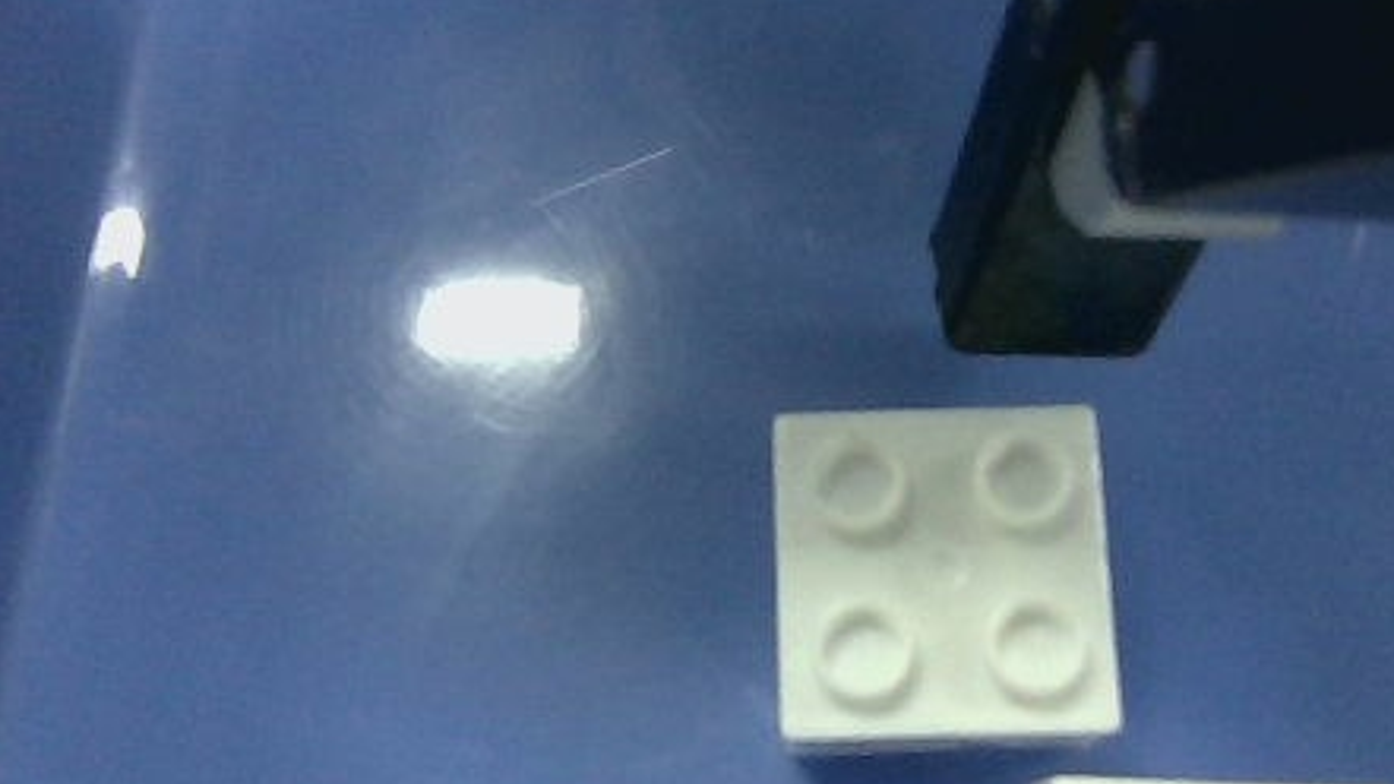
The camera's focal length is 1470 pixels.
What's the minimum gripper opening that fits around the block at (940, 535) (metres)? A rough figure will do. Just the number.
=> 0.03
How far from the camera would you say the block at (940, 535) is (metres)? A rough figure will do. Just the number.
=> 0.14
